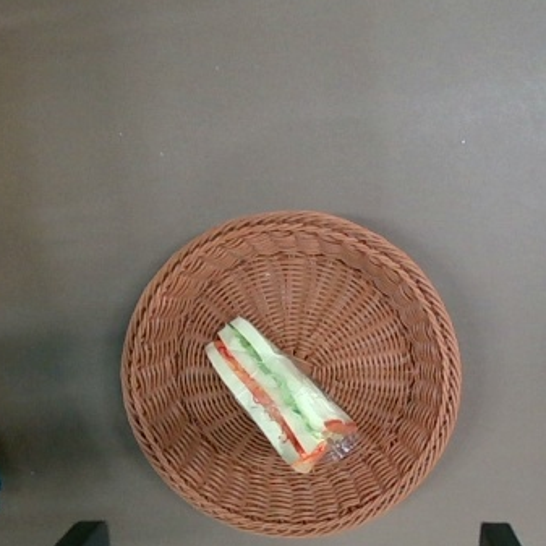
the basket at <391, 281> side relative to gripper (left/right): Right.
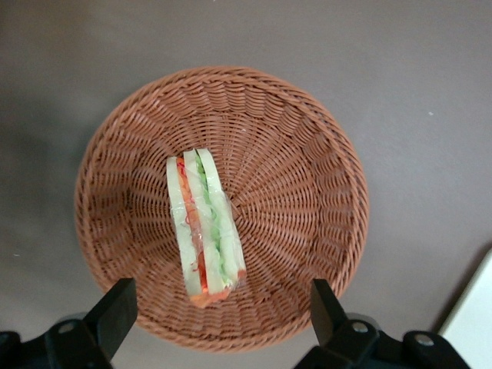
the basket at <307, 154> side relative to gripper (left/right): Right.
